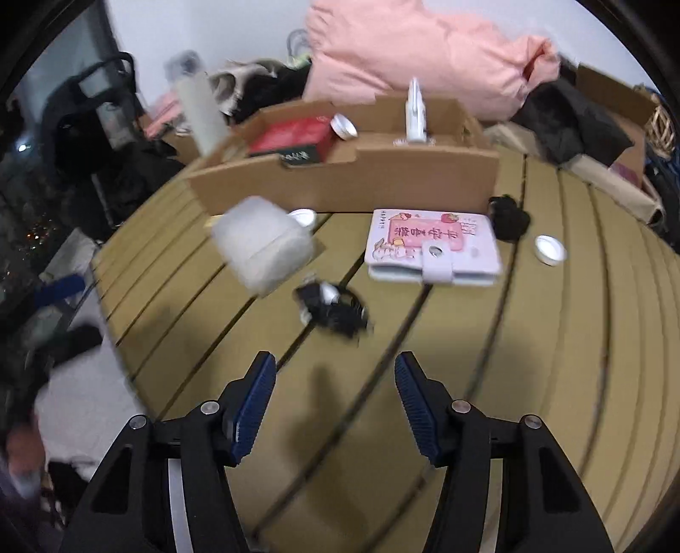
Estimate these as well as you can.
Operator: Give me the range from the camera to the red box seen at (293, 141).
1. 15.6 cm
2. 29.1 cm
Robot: 2.
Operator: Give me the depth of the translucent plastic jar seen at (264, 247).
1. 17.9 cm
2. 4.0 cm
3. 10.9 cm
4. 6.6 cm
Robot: 1.
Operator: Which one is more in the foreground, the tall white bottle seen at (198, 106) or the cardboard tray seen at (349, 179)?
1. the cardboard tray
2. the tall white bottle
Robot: 1.
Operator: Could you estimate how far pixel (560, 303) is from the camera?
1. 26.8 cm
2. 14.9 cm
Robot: 2.
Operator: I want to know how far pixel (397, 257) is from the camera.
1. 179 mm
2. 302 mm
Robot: 1.
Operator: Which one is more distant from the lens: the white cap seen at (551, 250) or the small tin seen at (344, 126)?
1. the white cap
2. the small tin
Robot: 2.
